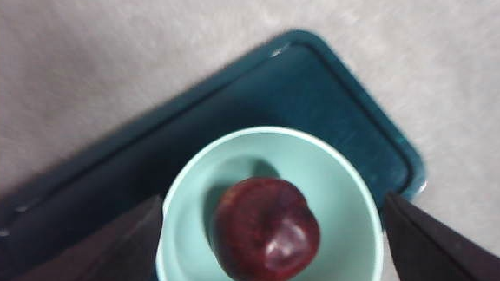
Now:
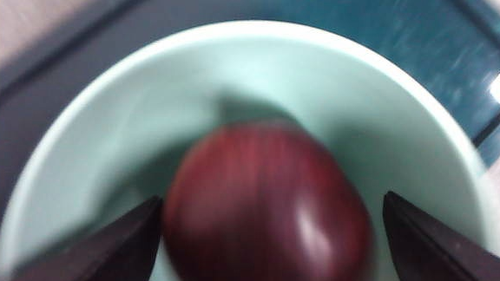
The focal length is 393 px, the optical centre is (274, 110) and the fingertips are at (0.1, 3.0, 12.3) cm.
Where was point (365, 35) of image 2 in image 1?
[324, 137]
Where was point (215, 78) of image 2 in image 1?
[251, 152]
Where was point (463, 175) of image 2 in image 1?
[370, 229]
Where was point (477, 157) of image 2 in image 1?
[379, 219]
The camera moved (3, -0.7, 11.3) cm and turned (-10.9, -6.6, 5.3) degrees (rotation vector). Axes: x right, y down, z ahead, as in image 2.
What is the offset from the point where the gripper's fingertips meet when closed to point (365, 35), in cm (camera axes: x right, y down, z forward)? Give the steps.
Match in image 1: (324, 137)
Lens distortion: small
With the camera's turn undone = (324, 137) rotated by (10.9, 6.6, -5.3) degrees = (370, 55)
Disparity in y = 55 - 35 = 20 px
Pixels from centre = 55 - 110 = -55 px
Depth = (focal length × move down - pixels from centre × move ahead) / disparity = (393 × (-0.7) - (-55) × 11.3) / 20 = (-275.1 - (-621.5)) / 20 = 346.4 / 20 = 17.3 cm
Right of the camera = (x - centre x) × depth / focal length = (365 - 274) × 17.3 / 393 = 4.0 cm
Down from the camera = (y - centre y) × depth / focal length = (35 - 110) × 17.3 / 393 = -3.3 cm
From the fingertips = (right, down, depth) - fingertips = (4.0, -3.3, 17.3) - (0.1, 3.0, 12.3) = (3.9, -6.3, 5.0) cm
Is that point where the fingertips would close? no
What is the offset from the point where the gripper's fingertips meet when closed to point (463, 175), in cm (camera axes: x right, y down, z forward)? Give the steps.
Match in image 1: (370, 229)
Lens distortion: small
With the camera's turn undone = (370, 229) rotated by (10.9, 6.6, -5.3) degrees = (422, 142)
Disparity in x = 422 - 463 = -41 px
Pixels from centre = 422 - 274 = 148 px
Depth = (focal length × move right - pixels from centre × move ahead) / disparity = (393 × 3 - 148 × 11.3) / (-41) = (1179 - 1672.4) / (-41) = -493.4 / (-41) = 12.0 cm
Right of the camera = (x - centre x) × depth / focal length = (463 - 274) × 12.0 / 393 = 5.8 cm
Down from the camera = (y - centre y) × depth / focal length = (175 - 110) × 12.0 / 393 = 2.0 cm
From the fingertips = (right, down, depth) - fingertips = (5.8, 2.0, 12.0) - (0.1, 3.0, 12.3) = (5.7, -1.0, -0.3) cm
Is that point where the fingertips would close? no
